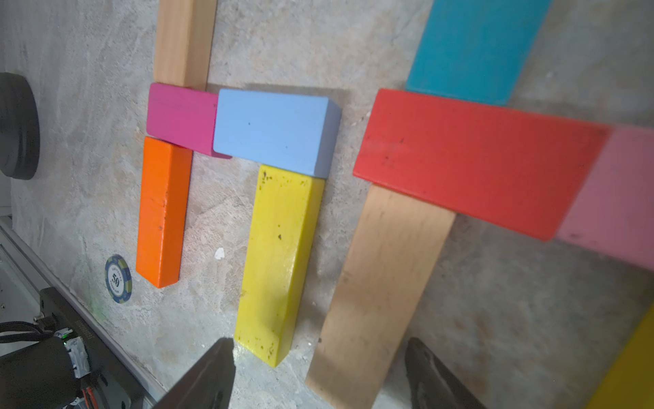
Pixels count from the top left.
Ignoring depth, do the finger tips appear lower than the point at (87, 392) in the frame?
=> no
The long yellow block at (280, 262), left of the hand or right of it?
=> left
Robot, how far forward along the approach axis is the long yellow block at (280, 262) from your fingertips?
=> 0.023 m
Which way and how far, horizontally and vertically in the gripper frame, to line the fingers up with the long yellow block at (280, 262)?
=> 0.018 m left, then 0.023 m up
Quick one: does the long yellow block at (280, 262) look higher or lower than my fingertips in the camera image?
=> higher
